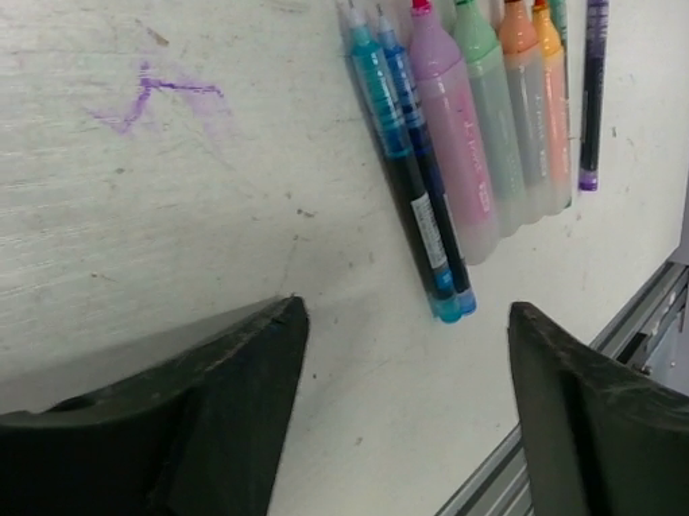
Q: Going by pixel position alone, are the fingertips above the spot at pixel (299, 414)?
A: Yes.
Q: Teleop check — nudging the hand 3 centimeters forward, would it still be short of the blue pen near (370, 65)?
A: Yes.
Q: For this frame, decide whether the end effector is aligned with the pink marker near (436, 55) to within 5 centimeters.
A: Yes.
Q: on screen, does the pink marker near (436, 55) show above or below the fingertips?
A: Above.
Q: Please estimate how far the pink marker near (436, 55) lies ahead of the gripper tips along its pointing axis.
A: Around 7.3 centimeters.
